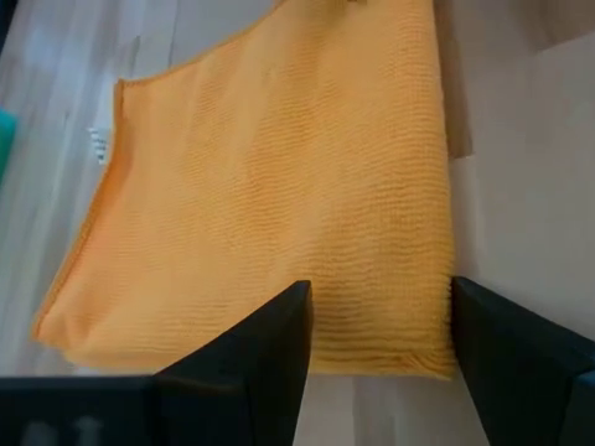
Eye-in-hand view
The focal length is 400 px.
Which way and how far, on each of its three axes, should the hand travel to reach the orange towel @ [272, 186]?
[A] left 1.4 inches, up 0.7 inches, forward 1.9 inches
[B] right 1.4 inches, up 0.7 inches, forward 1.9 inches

A

